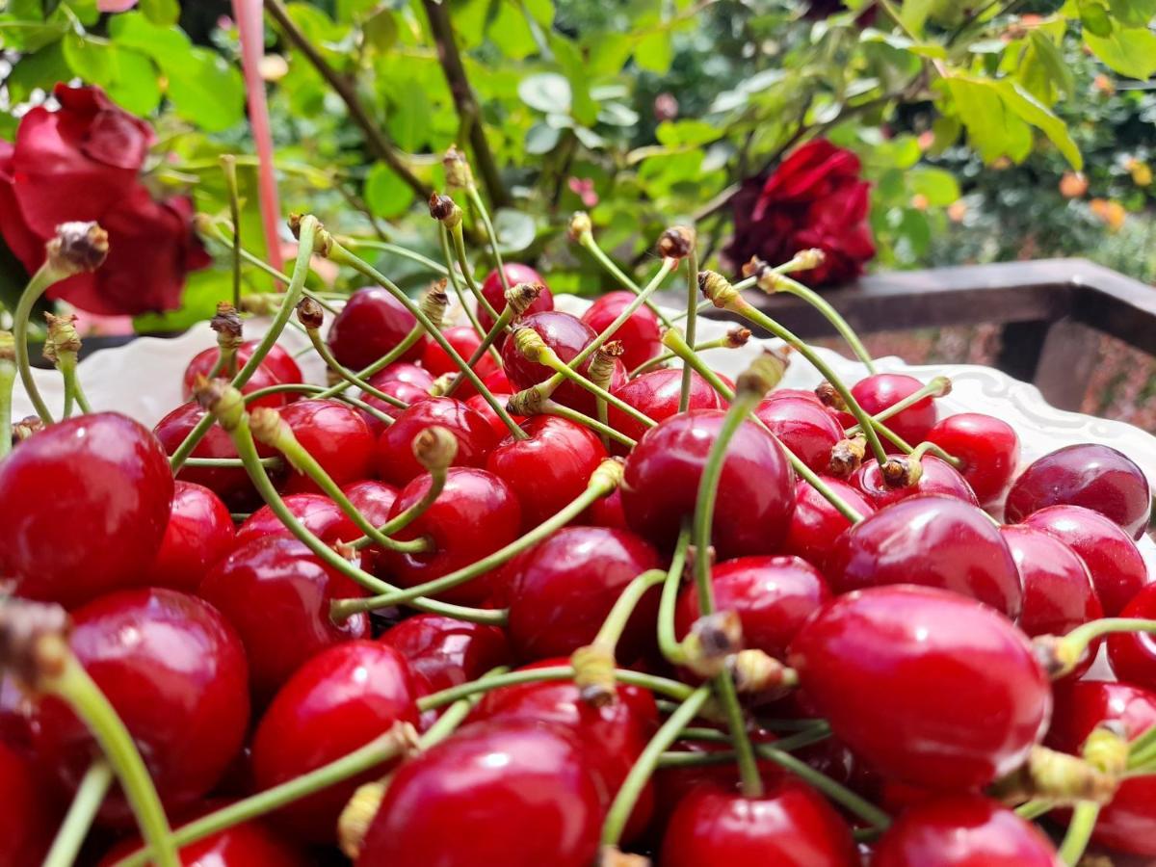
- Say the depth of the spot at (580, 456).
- Approximately 156 millimeters.
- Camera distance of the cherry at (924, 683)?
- Approximately 118 millimeters.
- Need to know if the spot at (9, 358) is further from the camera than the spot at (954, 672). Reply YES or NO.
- YES.
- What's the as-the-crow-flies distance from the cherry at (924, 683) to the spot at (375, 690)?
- Around 52 millimeters, point to point.
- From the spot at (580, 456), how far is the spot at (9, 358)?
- It's about 67 millimeters.
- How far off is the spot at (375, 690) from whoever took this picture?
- I'd estimate 125 millimeters.
